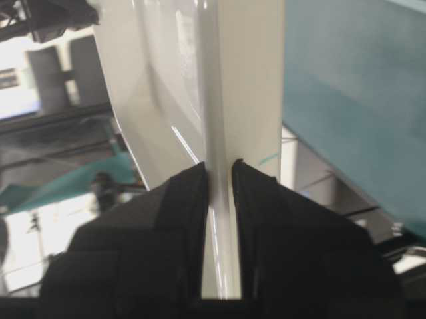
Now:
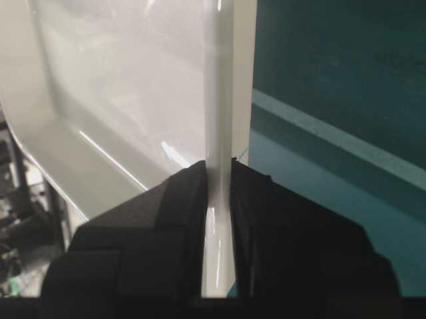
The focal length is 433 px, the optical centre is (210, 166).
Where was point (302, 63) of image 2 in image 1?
out of view
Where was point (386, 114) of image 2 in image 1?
out of view
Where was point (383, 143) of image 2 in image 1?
out of view
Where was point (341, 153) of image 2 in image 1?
out of view
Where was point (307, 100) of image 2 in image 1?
out of view
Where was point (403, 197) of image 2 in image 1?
out of view
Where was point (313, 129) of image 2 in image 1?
out of view
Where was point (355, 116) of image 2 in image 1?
out of view
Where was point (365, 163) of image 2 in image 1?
out of view
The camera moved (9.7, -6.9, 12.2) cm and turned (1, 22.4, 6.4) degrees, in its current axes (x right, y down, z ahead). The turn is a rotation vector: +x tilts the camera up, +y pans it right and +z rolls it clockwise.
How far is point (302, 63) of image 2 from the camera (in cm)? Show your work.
Match in image 1: out of view, so can't triangulate
Depth ≈ 27.4 cm
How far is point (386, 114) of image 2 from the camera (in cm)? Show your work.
Match in image 1: out of view, so can't triangulate
Depth ≈ 24.6 cm
